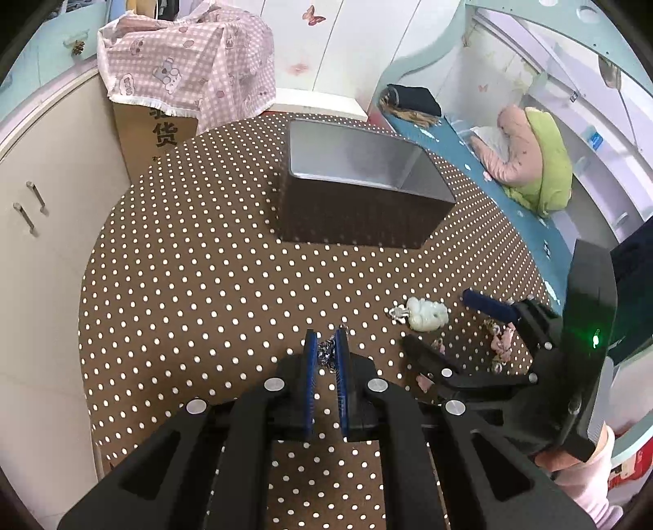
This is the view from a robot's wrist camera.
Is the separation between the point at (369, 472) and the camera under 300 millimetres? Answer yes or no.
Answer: yes
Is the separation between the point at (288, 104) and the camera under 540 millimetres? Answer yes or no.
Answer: no
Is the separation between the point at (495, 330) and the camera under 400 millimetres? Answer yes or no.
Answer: yes
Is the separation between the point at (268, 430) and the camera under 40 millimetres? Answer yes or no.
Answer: no
